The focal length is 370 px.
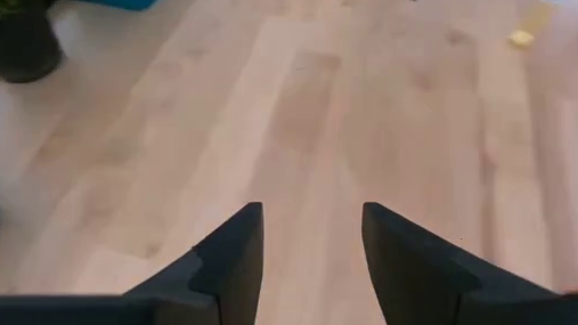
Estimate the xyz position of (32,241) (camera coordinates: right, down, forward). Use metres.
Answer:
(-0.194, 0.059, 0.273)

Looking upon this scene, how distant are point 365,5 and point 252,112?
0.686 feet

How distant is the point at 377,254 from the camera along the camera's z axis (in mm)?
94

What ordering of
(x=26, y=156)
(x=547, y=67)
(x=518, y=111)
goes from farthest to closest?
(x=547, y=67), (x=518, y=111), (x=26, y=156)

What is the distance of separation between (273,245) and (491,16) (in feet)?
1.23

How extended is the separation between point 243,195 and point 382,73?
7.60 inches

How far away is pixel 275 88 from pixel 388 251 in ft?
0.96

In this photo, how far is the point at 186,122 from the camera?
33.7cm

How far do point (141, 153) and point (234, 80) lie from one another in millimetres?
115

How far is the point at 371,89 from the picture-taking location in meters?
0.36

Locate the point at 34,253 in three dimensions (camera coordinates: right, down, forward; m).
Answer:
(-0.189, 0.068, 0.268)

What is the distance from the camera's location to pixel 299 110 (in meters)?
0.35

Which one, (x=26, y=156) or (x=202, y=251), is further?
(x=26, y=156)

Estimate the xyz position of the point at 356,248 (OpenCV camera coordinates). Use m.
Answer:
(0.050, 0.064, 0.279)

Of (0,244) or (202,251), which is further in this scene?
(0,244)

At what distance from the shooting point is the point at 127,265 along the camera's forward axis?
0.27m

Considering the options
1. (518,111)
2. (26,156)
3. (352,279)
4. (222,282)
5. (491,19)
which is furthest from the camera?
(491,19)

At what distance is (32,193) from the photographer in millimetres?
294

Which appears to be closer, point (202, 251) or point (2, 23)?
point (202, 251)

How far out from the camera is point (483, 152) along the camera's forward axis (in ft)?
1.08

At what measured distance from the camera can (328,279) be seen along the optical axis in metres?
0.27

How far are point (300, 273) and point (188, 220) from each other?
3.72 inches

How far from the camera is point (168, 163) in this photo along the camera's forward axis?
313 millimetres
